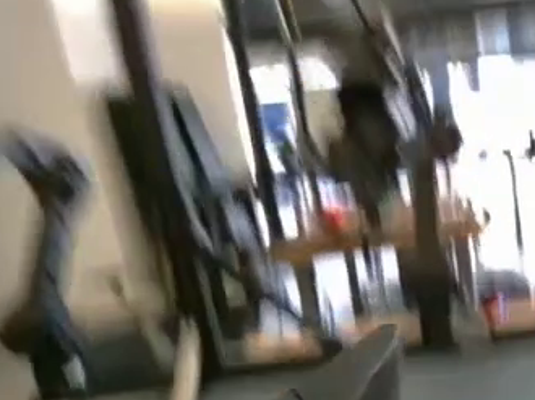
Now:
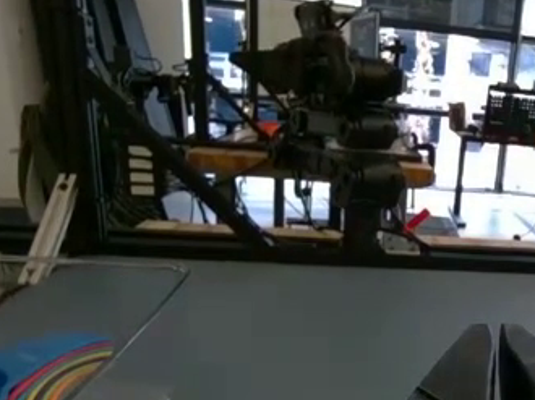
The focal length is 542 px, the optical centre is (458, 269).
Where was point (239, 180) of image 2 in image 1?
[314, 263]
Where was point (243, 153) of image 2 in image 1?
[316, 239]
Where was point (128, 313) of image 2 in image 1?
out of view
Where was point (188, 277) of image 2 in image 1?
out of view
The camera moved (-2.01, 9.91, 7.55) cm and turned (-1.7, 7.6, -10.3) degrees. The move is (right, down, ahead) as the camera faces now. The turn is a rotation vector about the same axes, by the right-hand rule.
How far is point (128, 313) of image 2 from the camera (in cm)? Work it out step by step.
Same point in image 1: out of view, so can't triangulate
Estimated depth ~ 51.1 cm
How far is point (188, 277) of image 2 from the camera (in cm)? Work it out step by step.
Same point in image 1: out of view, so can't triangulate
Estimated depth ~ 61.5 cm
